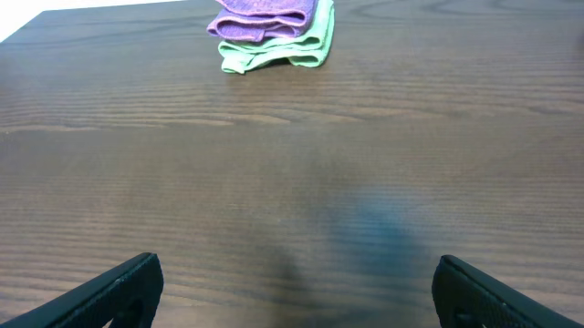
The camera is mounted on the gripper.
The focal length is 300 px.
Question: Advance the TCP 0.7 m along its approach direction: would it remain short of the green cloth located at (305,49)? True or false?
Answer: false

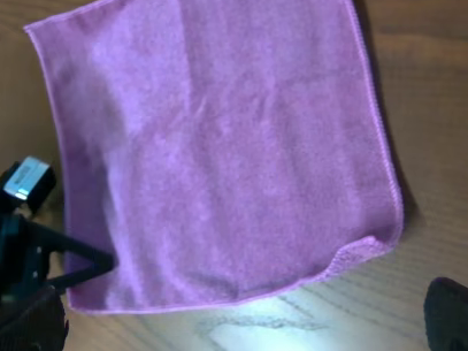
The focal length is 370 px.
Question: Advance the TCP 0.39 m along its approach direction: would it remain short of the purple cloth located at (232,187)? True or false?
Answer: false

